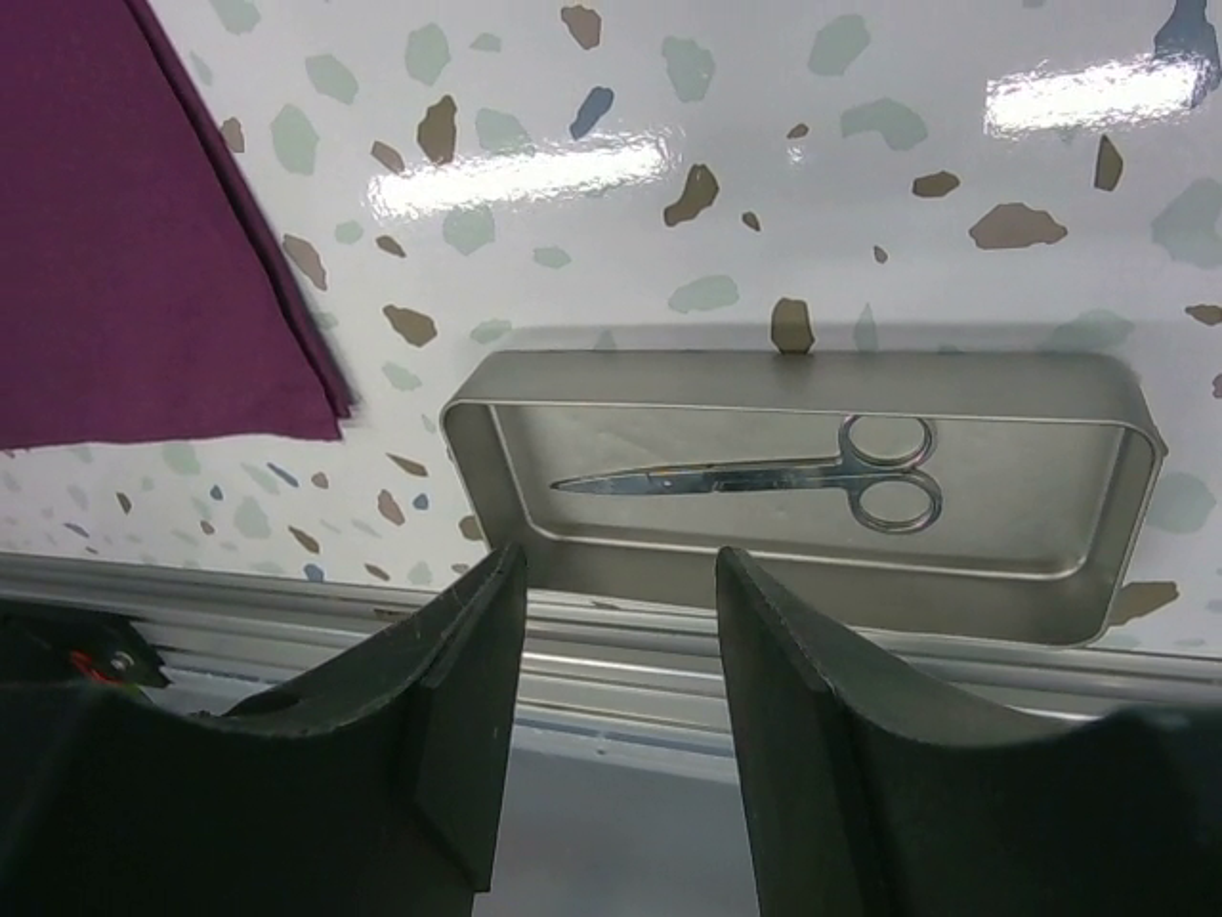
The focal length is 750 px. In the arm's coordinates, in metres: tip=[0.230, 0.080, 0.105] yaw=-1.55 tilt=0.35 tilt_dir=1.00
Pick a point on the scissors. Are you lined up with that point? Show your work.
Scissors: pixel (854, 469)
Where the gripper would land: (720, 328)
Offset right in the image: about 0.047 m
Offset up in the image: about -0.043 m
Image right, in the arm's axes = (cos(yaw), sin(yaw)) = (cos(-1.55), sin(-1.55)) = (0.021, -1.000)
Image up, in the arm's axes = (-sin(yaw), cos(yaw)) = (1.000, 0.021)
Move = offset right * image right + offset up * image up = 0.047 * (0.021, -1.000) + (-0.043) * (1.000, 0.021) = (-0.042, -0.048) m
Target = tip + move = (0.230, 0.080) + (-0.042, -0.048) = (0.188, 0.032) m
Distance to move = sqrt((-0.042)^2 + (-0.048)^2) = 0.064 m
Lined up (within 0.02 m)? 0.064 >= 0.02, so no
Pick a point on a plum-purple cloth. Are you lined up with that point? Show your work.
Plum-purple cloth: pixel (159, 323)
Where the gripper would land: (720, 328)
Offset right in the image: about -0.219 m
Offset up in the image: about -0.030 m
Image right, in the arm's axes = (cos(yaw), sin(yaw)) = (cos(-1.55), sin(-1.55)) = (0.021, -1.000)
Image up, in the arm's axes = (-sin(yaw), cos(yaw)) = (1.000, 0.021)
Move = offset right * image right + offset up * image up = -0.219 * (0.021, -1.000) + (-0.030) * (1.000, 0.021) = (-0.035, 0.218) m
Target = tip + move = (0.230, 0.080) + (-0.035, 0.218) = (0.195, 0.298) m
Distance to move = sqrt((-0.035)^2 + 0.218^2) = 0.221 m
Lined up (within 0.02 m)? 0.221 >= 0.02, so no
